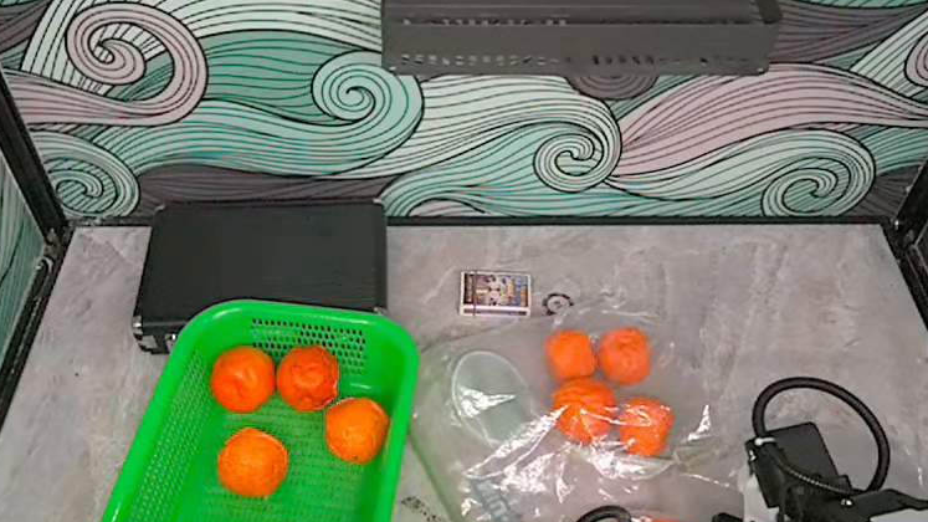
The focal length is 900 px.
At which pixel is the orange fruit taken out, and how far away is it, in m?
(242, 378), 0.987 m
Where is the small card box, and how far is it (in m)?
(483, 293), 1.135 m
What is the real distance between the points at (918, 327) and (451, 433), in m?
0.606
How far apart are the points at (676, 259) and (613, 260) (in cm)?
8.6
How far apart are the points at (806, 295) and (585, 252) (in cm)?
28.5
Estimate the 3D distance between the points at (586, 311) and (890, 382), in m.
0.368
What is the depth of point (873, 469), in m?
0.797
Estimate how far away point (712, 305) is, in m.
1.148
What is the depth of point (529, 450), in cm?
96.9
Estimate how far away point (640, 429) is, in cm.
96.2
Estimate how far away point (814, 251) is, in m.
1.214
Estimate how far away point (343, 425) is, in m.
0.951
